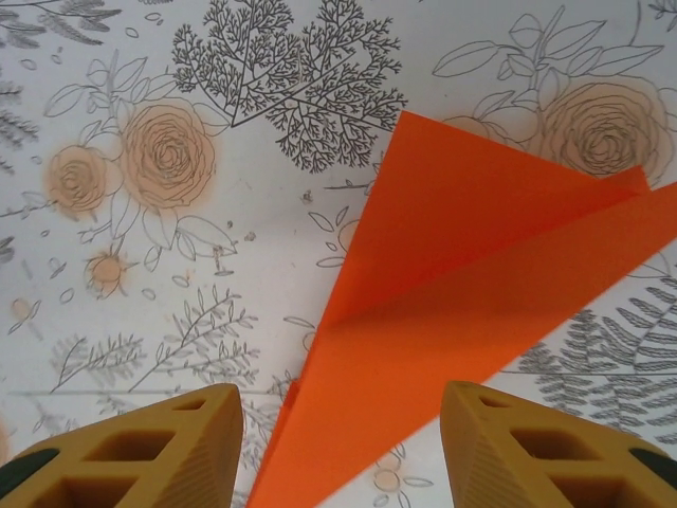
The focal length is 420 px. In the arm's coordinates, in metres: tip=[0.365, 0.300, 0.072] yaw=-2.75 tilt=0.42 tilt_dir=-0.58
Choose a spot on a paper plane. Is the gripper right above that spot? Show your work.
Paper plane: at (476, 265)
Where the gripper would land: (374, 341)
Error right in the image ≈ 0.031 m
Error up in the image ≈ 0.027 m
Image right, in the arm's axes = (cos(yaw), sin(yaw)) = (cos(-2.75), sin(-2.75)) = (-0.924, -0.382)
Image up, in the arm's axes = (-sin(yaw), cos(yaw)) = (0.382, -0.924)
Move = error right × image right + error up × image up = 0.031 × (-0.924, -0.382) + 0.027 × (0.382, -0.924) = (-0.018, -0.037) m
New position = tip + move = (0.365, 0.300) + (-0.018, -0.037) = (0.347, 0.263) m
Length of the move = √((-0.018)² + (-0.037)²) = 0.041 m
Lined up (within 0.02 m)? 0.041 ≥ 0.02, so no
